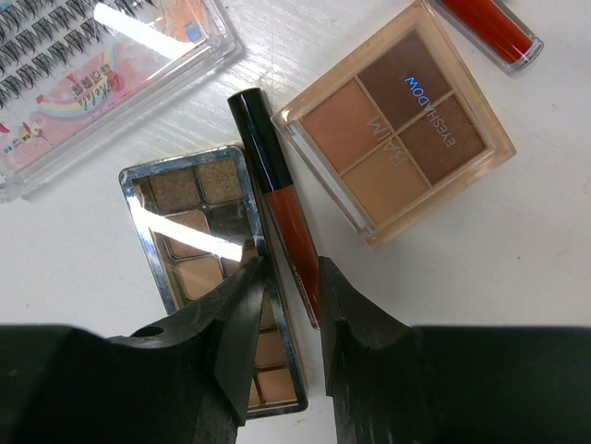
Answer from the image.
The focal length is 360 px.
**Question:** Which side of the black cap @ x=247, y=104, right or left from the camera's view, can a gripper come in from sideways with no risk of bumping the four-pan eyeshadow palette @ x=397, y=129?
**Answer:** left

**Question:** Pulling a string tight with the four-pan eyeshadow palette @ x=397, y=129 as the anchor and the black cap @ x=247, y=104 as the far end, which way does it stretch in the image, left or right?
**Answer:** left

